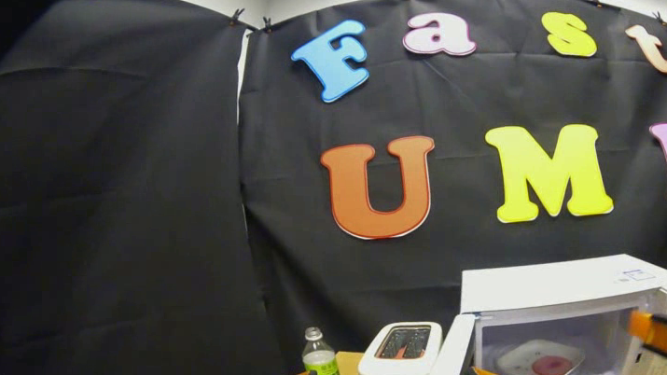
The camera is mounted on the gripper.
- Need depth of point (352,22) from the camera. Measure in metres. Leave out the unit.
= 0.860
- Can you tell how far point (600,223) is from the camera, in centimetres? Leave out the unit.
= 52.0
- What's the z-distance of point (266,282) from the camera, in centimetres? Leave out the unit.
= 77.7
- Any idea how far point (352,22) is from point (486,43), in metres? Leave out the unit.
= 0.427
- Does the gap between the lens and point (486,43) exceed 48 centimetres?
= yes
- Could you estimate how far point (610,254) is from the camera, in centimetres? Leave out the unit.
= 49.0
